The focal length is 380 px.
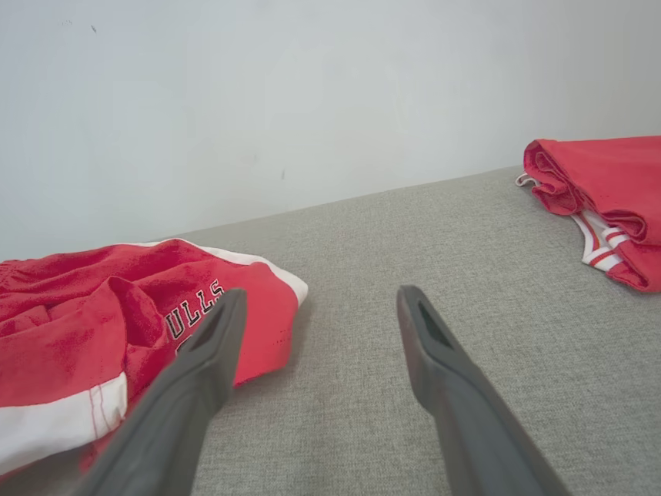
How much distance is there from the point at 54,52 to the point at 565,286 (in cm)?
67.5

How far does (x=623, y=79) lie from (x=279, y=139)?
0.480 metres

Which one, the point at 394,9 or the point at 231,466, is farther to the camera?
the point at 394,9

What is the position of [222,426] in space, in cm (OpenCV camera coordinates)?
(-5.4, 8.8, 18.0)

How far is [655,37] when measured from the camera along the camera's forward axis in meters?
0.496

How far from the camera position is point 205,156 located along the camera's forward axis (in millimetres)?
594

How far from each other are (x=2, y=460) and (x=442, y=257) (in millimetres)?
267

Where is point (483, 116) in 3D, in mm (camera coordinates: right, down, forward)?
(216, -184, 550)

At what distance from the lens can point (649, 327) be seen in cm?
18.1

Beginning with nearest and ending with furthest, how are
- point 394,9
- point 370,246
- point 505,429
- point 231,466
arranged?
point 505,429, point 231,466, point 370,246, point 394,9

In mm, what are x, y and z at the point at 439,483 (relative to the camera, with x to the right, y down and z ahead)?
(43, 92, 139)

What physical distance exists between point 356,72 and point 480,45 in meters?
0.164

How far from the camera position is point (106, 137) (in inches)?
23.11

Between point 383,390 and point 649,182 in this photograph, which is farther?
point 649,182

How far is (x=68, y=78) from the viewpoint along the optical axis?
55.3 centimetres

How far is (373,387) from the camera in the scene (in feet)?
0.603

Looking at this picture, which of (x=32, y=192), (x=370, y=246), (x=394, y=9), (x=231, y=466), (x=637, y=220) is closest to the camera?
(x=231, y=466)

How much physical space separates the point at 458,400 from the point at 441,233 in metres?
0.243

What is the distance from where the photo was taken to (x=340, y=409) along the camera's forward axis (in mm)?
176

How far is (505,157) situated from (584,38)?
169 mm

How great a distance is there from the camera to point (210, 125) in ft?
1.881

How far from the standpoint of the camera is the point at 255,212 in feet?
2.060

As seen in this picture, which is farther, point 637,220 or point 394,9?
point 394,9
